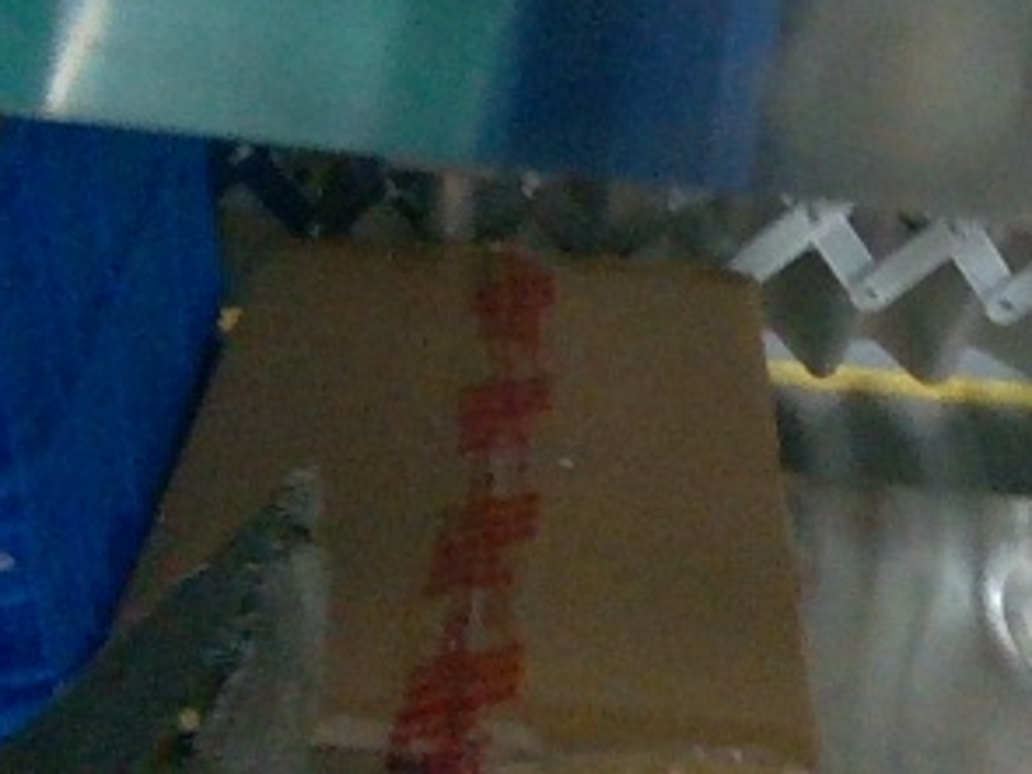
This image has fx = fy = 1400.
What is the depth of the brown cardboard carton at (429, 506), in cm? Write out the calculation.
True size ≈ 41.2 cm
Edge pixels: (204, 410), (803, 665)
Size in pixels = √((803 − 204)² + (665 − 410)²) = 651 px
Depth = focal length × true size ÷ size in pixels = 1400 × 41.2 ÷ 651 = 88.6 cm
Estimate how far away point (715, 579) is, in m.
0.823
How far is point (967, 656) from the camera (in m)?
1.019
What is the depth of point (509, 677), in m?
0.746
